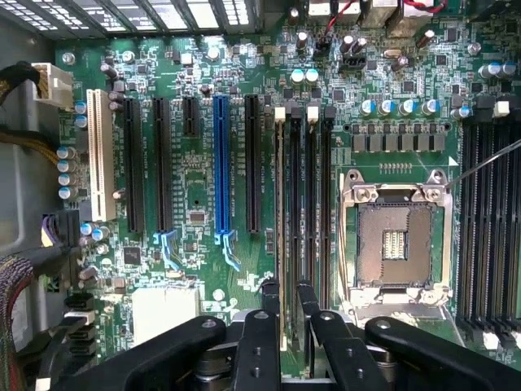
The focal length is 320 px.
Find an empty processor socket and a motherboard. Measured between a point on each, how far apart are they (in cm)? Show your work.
Empty processor socket: pixel (396, 244), depth ≈ 21.7 cm
Motherboard: pixel (195, 187), depth ≈ 22.1 cm
Offset across the image ≈ 14.2 cm
Depth offset = 22.1 - 21.7 = 0.4 cm
Straight-line distance = √(offset across the image² + depth offset²) = √(14.2² + 0.4²) = 14.2 cm
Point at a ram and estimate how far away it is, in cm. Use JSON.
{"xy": [280, 213], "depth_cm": 21.8}
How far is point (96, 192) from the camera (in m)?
0.209
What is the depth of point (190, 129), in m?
0.209
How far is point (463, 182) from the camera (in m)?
0.210
